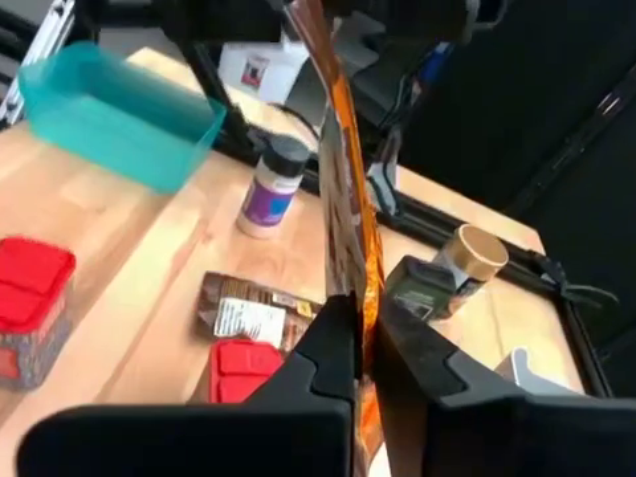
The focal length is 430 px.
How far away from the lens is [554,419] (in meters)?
0.035

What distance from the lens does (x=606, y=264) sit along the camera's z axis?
127.0 cm

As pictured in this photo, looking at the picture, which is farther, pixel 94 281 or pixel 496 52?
pixel 496 52

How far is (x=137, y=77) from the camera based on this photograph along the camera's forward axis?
50.7 cm

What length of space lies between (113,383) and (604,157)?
4.108ft

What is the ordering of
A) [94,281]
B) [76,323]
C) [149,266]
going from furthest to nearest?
[149,266], [94,281], [76,323]

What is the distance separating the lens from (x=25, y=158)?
16.73 inches

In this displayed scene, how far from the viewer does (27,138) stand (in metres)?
0.443

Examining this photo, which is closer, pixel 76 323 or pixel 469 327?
pixel 76 323

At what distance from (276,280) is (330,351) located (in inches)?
14.80

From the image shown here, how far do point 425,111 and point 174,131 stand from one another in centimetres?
96.8

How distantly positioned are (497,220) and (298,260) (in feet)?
1.378

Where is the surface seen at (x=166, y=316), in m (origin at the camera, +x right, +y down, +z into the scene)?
(-0.130, 0.066, 0.366)

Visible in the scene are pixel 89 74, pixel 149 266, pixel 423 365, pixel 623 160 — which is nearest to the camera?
pixel 423 365

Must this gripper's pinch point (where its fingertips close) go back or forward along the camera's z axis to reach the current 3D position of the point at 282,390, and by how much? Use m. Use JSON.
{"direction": "back", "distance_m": 0.049}

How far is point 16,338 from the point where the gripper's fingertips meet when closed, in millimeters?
227

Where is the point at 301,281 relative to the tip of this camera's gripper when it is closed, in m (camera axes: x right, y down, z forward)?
(-0.028, 0.027, 0.349)

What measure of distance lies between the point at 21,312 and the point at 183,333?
5.45 inches

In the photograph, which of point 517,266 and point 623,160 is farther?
point 623,160

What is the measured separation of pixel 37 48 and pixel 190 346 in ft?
1.205

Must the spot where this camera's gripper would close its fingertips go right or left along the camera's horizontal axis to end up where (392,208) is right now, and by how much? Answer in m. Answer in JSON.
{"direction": "right", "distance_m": 0.092}

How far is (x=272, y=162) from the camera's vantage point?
0.417 m

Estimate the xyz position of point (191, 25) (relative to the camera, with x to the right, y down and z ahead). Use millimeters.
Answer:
(-48, -80, 160)

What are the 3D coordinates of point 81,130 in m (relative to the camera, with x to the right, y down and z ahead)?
(-0.241, -0.110, 0.433)

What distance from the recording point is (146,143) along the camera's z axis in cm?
43.2

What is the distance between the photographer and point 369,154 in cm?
54.0

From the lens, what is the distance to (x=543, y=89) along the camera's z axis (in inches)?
45.11
